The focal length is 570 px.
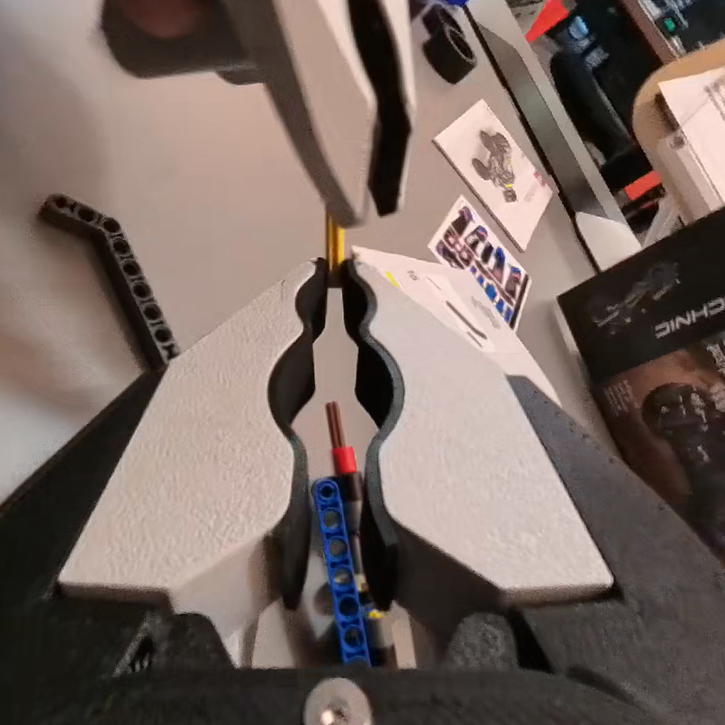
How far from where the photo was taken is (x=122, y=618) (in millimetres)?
62

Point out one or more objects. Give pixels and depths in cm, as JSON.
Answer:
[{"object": "small lego assembly", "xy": [340, 572], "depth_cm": 17.5}, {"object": "black tyre", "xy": [451, 53], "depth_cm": 44.4}, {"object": "yellow axle", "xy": [333, 242], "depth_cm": 13.9}]

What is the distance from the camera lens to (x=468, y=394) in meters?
0.09

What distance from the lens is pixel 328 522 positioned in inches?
6.98

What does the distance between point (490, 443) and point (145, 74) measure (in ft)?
0.37

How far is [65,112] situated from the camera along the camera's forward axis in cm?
19.2

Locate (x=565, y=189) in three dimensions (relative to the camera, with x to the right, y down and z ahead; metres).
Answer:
(0.198, -0.174, 0.559)

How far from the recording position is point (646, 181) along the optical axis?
6.953 ft

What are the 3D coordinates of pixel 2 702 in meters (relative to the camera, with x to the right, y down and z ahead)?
(-0.034, 0.031, 0.055)

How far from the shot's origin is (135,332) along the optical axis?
0.589ft

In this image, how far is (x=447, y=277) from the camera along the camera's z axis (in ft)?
1.06

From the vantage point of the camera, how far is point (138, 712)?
0.05 m
